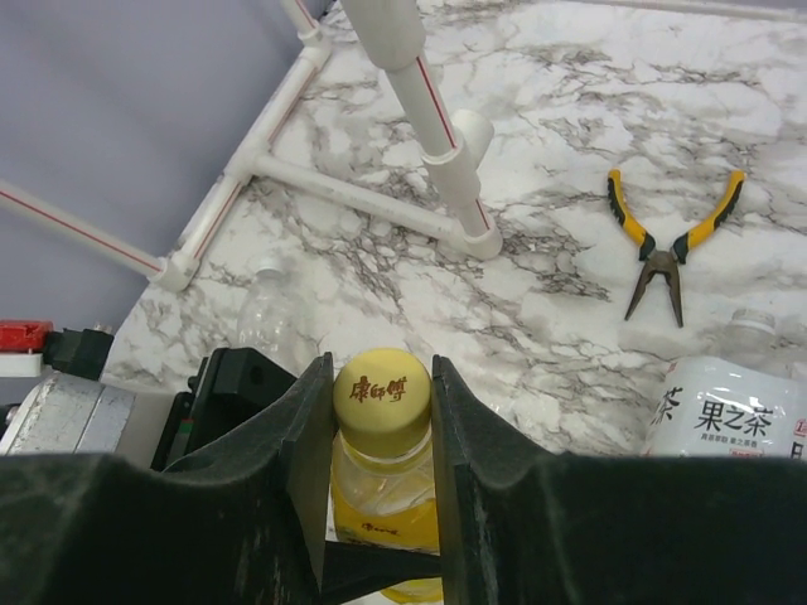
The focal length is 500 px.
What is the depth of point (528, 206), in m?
0.506
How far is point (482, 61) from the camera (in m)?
0.598
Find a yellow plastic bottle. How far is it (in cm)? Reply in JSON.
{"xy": [382, 472], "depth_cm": 16.2}
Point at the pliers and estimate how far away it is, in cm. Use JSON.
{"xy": [660, 261], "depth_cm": 42.8}
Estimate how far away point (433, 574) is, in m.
0.208
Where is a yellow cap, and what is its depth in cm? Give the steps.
Location: (382, 390)
Edges: (382, 349), (382, 456)
Apparent span = 456 − 349 = 107 px
Real span ≈ 3.1 cm
Distance from the camera = focal length × real span ÷ apparent span = 500 × 3.1 ÷ 107 = 14.5 cm
